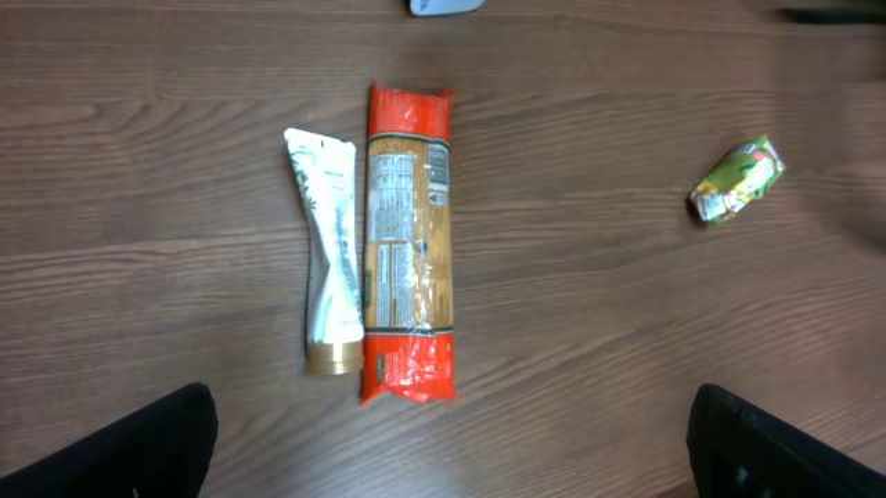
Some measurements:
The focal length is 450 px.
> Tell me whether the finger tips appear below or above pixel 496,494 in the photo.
In the photo, the finger tips are above pixel 496,494.
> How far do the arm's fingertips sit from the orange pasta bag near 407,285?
Estimated at 12.3 in.
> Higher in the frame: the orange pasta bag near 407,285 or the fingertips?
In the frame, the orange pasta bag near 407,285 appears higher than the fingertips.
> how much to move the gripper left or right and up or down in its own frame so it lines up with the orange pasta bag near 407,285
Shift 1.3 in left and 5.3 in down.
